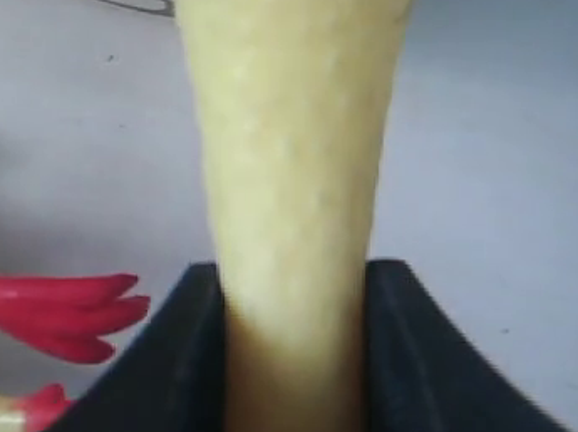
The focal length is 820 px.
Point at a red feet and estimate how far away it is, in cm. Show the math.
Pixel: (61, 315)
Edge pixels: (63, 279), (64, 359)
Apparent span = sqrt((64 - 63)^2 + (359 - 279)^2) = 80 px
Actual span: about 2.3 cm
Depth = focal length * actual span / apparent span = 820 * 2.3 / 80 = 23.6 cm
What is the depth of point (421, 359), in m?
0.087
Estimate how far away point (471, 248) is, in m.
0.337
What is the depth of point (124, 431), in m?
0.075
